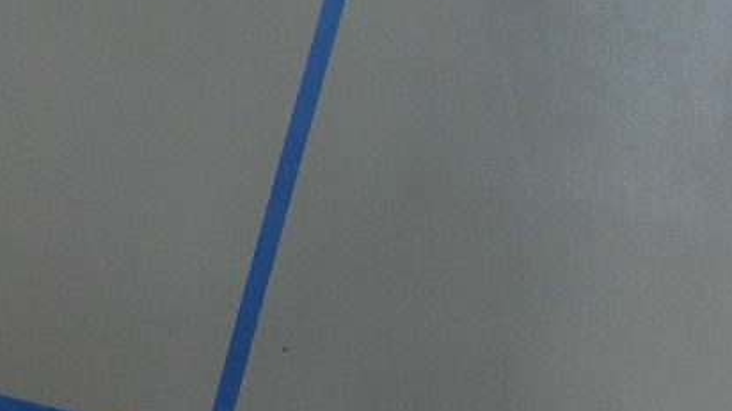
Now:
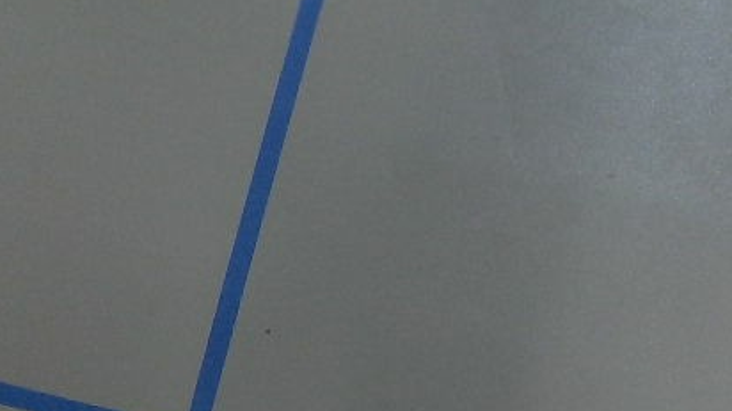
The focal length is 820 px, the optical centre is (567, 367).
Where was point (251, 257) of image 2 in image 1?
[268, 276]
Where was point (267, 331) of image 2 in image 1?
[283, 349]
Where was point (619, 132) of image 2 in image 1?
[630, 153]
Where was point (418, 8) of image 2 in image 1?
[432, 31]
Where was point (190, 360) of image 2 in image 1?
[208, 378]
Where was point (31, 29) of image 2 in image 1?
[52, 53]
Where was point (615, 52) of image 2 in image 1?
[626, 74]
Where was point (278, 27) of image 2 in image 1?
[294, 51]
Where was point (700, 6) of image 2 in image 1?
[710, 28]
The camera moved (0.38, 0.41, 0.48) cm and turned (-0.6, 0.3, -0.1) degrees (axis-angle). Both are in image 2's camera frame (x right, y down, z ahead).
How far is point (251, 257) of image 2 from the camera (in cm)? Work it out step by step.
Same point in image 1: (268, 276)
Lens distortion: small
With the camera's turn undone = (268, 276) rotated by (0.6, -0.3, 0.1) degrees = (263, 267)
Disparity in x = 263 - 251 = 12 px
Pixels from centre = 263 - 567 = -304 px
Depth = (focal length · move right - pixels from centre · move ahead) / disparity = (820 · 0.38 - (-304) · 0.48) / 12 = (311.6 - (-145.92)) / 12 = 457.52 / 12 = 38.1 cm
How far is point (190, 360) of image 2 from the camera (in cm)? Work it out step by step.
Same point in image 1: (208, 378)
Lens distortion: small
With the camera's turn undone = (208, 378) rotated by (0.6, -0.3, 0.1) degrees = (203, 369)
Disparity in x = 203 - 190 = 13 px
Pixels from centre = 203 - 567 = -364 px
Depth = (focal length · move right - pixels from centre · move ahead) / disparity = (820 · 0.38 - (-364) · 0.48) / 13 = (311.6 - (-174.72)) / 13 = 486.32 / 13 = 37.4 cm
